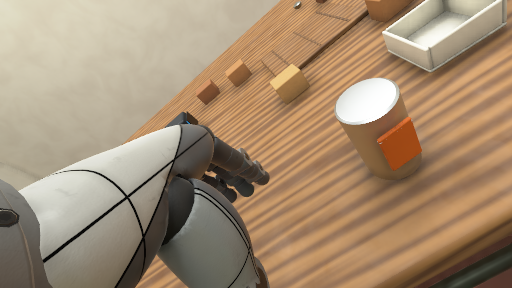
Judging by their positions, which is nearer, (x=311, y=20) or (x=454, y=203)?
(x=454, y=203)

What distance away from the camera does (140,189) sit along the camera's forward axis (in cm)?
6.8

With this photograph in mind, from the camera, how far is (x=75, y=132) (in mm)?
3211

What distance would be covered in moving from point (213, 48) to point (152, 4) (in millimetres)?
797

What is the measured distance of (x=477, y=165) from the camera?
0.259m

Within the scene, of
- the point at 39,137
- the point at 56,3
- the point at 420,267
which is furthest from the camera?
the point at 39,137

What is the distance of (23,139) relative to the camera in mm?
3101

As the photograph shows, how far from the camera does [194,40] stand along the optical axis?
9.631 feet

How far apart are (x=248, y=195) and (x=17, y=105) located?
393.7 centimetres

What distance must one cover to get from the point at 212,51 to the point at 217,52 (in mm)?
65

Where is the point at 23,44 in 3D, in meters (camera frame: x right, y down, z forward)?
(-2.504, -1.072, 2.558)

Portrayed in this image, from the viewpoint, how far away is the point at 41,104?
2923mm

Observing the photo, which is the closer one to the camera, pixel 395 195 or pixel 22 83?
pixel 395 195

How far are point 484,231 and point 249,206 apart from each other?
308mm

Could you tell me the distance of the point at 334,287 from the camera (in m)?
0.272

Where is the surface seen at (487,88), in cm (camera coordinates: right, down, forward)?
(29.2, -7.0, 30.0)

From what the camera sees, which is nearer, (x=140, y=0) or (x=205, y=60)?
(x=140, y=0)

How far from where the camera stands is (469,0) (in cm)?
35.7

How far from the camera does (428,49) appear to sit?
337 millimetres

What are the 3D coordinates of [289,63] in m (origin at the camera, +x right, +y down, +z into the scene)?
(0.088, -0.212, 0.625)

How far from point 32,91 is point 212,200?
12.651 ft

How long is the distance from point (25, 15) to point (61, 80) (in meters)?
0.688

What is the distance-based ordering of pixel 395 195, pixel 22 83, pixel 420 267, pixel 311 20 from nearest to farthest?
pixel 420 267 < pixel 395 195 < pixel 311 20 < pixel 22 83
